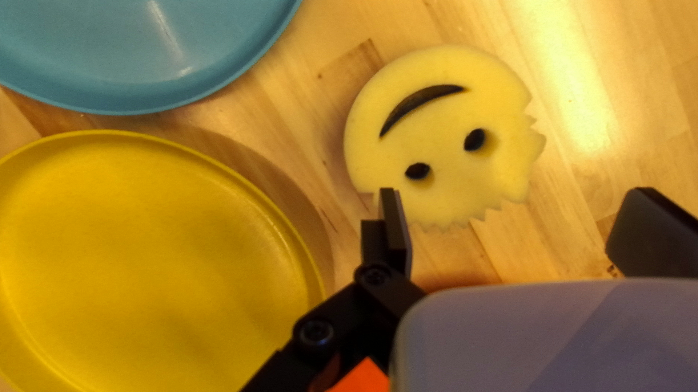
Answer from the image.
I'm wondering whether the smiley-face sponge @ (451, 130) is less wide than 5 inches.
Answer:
yep
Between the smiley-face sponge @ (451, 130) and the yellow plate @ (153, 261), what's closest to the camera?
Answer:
smiley-face sponge
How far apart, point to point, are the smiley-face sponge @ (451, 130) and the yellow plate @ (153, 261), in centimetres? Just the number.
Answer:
22
